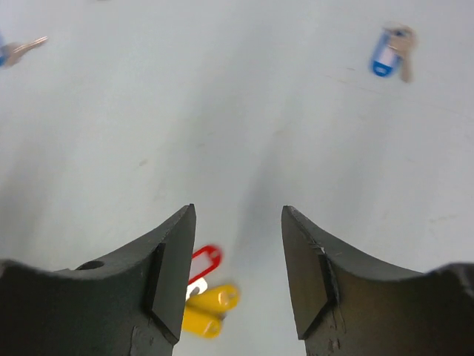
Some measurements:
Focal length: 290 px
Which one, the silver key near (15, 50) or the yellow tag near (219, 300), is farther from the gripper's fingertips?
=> the silver key
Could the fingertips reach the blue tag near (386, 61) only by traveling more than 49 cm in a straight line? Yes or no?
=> no
